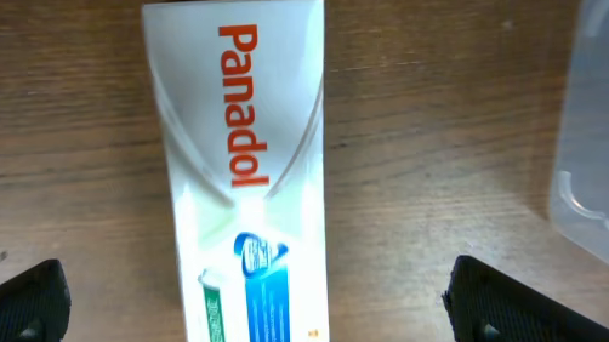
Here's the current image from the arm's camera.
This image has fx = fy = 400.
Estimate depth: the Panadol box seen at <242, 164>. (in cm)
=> Judging by eye, the Panadol box seen at <242, 164> is 11.9 centimetres from the camera.
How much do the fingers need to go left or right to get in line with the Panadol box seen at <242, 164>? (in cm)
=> The arm's lateral step to align the jaws with the Panadol box seen at <242, 164> is 0.5 centimetres left.
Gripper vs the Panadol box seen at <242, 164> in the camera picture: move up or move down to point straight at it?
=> In the wrist camera image, pointing straight at the Panadol box seen at <242, 164> requires the gripper to move up.
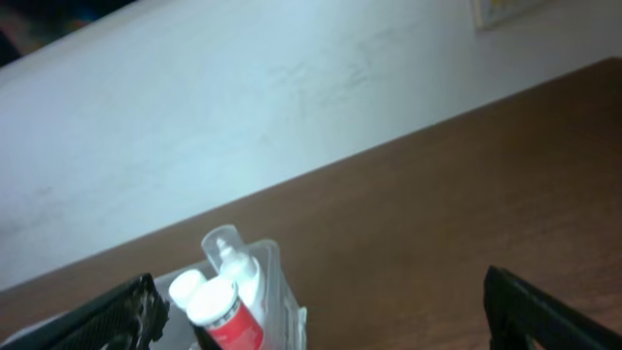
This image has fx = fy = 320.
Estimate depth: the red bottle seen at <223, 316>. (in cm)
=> Judging by eye, the red bottle seen at <223, 316> is 19.3 centimetres from the camera.
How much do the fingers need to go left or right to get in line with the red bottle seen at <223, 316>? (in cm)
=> The arm's lateral step to align the jaws with the red bottle seen at <223, 316> is 5.3 centimetres left.
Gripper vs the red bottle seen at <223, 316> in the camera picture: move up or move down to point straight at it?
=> In the wrist camera image, pointing straight at the red bottle seen at <223, 316> requires the gripper to move down.
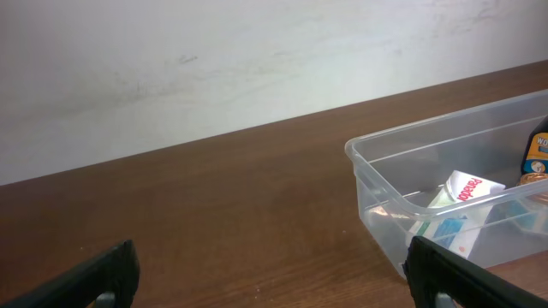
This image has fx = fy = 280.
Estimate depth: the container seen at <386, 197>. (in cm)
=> Judging by eye, the container seen at <386, 197> is 23.1 centimetres from the camera.
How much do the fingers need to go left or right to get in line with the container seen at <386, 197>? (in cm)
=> The arm's lateral step to align the jaws with the container seen at <386, 197> is 9.4 centimetres right.
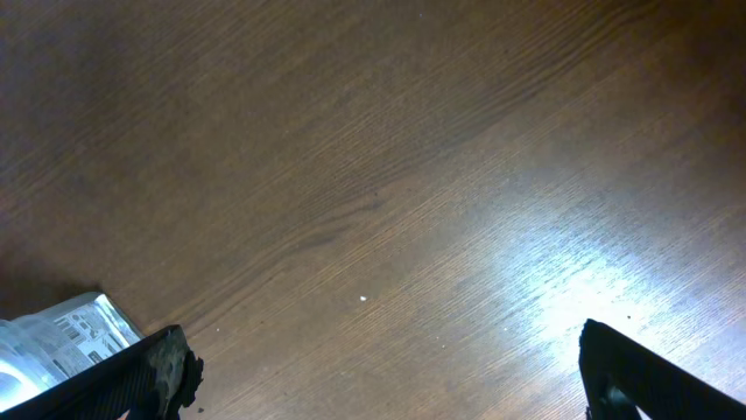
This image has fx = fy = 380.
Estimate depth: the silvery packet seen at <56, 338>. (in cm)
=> Judging by eye, the silvery packet seen at <56, 338> is 25.5 centimetres from the camera.
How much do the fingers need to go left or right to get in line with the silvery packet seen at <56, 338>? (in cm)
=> The arm's lateral step to align the jaws with the silvery packet seen at <56, 338> is 21.4 centimetres left.
